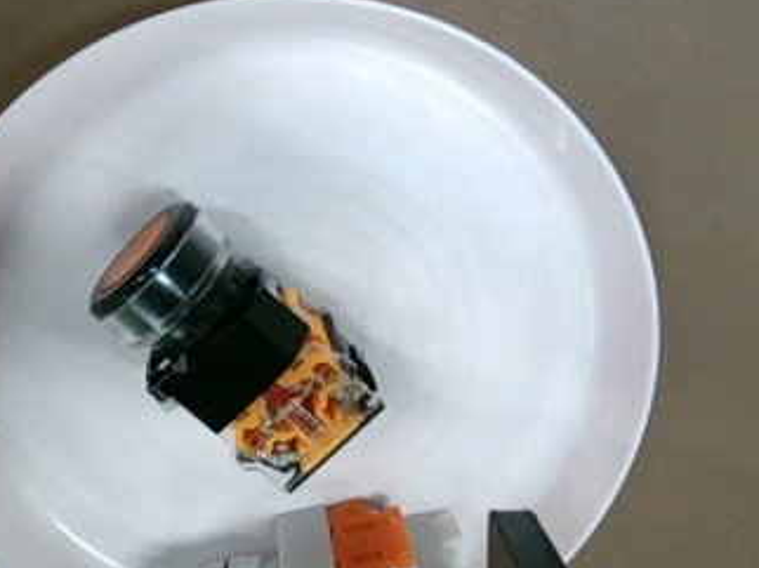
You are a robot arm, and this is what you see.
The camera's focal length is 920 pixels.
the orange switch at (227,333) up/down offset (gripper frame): Up 1.0 inches
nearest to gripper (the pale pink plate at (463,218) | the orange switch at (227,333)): The orange switch
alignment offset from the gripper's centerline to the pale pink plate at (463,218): Right 2.3 inches and up 1.8 inches
